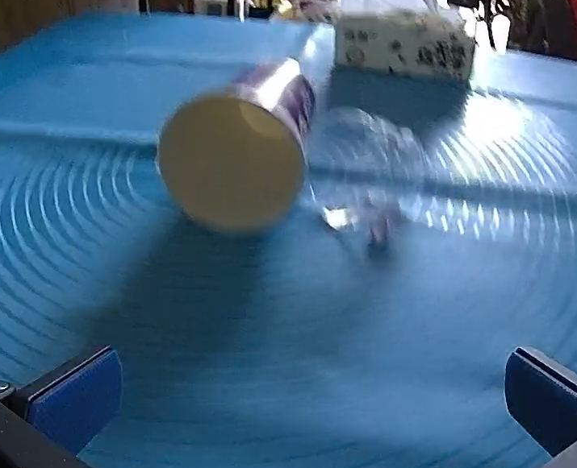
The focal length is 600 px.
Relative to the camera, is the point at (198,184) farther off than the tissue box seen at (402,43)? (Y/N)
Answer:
N
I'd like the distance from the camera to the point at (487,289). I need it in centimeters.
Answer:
29.0 cm
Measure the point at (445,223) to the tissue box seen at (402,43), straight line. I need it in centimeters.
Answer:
24.0 cm
